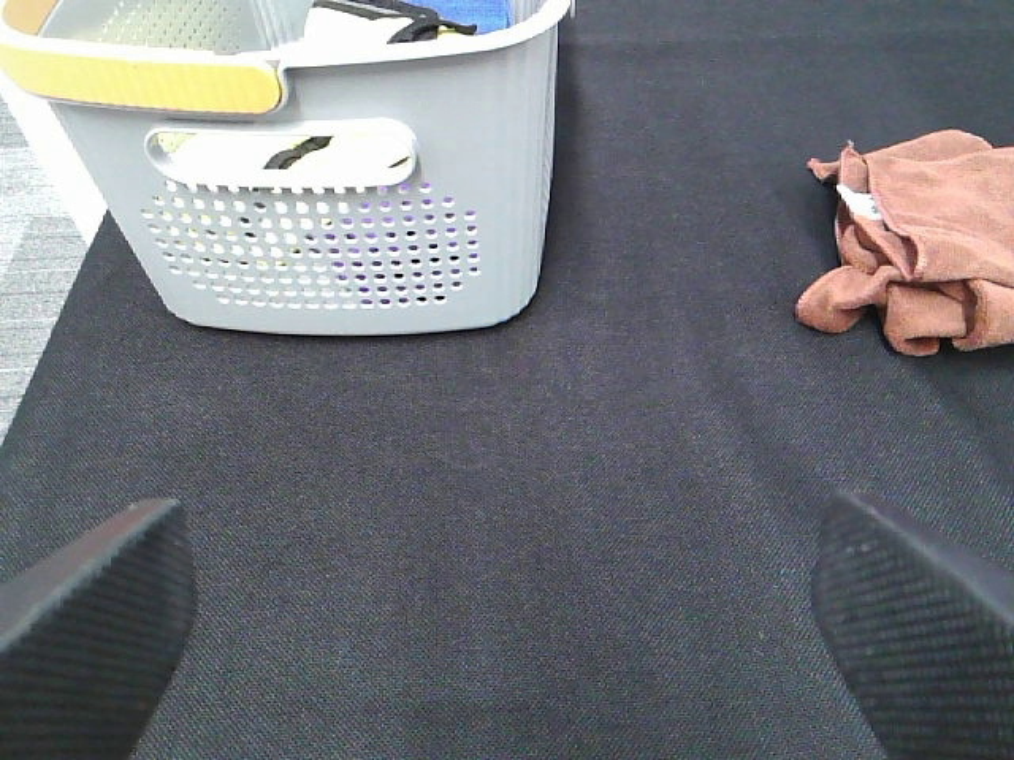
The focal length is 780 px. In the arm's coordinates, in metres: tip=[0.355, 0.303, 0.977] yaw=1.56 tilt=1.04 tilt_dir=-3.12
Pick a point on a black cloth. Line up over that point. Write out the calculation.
Black cloth: pixel (523, 445)
Where the gripper would land: below the image
Error right in the image ≈ 0.005 m
Error up in the image ≈ 0.161 m
Image right, in the arm's axes = (cos(yaw), sin(yaw)) = (cos(1.56), sin(1.56)) = (0.011, 1.000)
Image up, in the arm's axes = (-sin(yaw), cos(yaw)) = (-1.000, 0.011)
Move = error right · image right + error up · image up = 0.005 · (0.011, 1.000) + 0.161 · (-1.000, 0.011) = (-0.161, 0.007) m
Target = tip + move = (0.355, 0.303) + (-0.161, 0.007) = (0.194, 0.310) m
Length of the move = √((-0.161)² + 0.007²) = 0.161 m
Lined up to begin with (within 0.02 m)? 0.161 ≥ 0.02, so no
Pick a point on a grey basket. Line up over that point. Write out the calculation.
Grey basket: pixel (350, 220)
Where the gripper would land: below the image
Error right in the image ≈ -0.077 m
Error up in the image ≈ 0.231 m
Image right, in the arm's axes = (cos(yaw), sin(yaw)) = (cos(1.56), sin(1.56)) = (0.011, 1.000)
Image up, in the arm's axes = (-sin(yaw), cos(yaw)) = (-1.000, 0.011)
Move = error right · image right + error up · image up = -0.077 · (0.011, 1.000) + 0.231 · (-1.000, 0.011) = (-0.232, -0.074) m
Target = tip + move = (0.355, 0.303) + (-0.232, -0.074) = (0.123, 0.229) m
Length of the move = √((-0.232)² + (-0.074)²) = 0.244 m
Lined up to begin with (within 0.02 m)? 0.244 ≥ 0.02, so no
